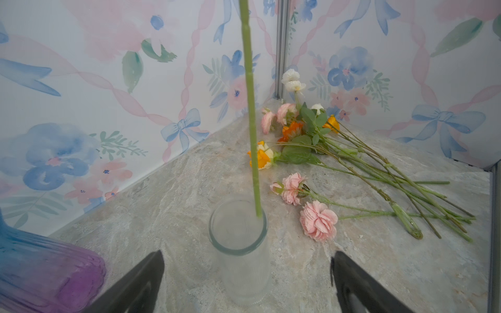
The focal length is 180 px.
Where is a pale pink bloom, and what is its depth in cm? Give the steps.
Pixel: (287, 108)
Opposite edges: (277, 119), (295, 106)
Size in pixels = √((295 - 277)² + (119 - 106)²) = 22 px
True size ≈ 7.2 cm
Distance = focal length · true size / size in pixels = 180 · 7.2 / 22 = 58.9 cm
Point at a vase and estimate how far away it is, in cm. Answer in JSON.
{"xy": [53, 274], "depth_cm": 27.4}
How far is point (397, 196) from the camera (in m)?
0.43
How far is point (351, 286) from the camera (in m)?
0.08
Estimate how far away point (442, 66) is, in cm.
46.8
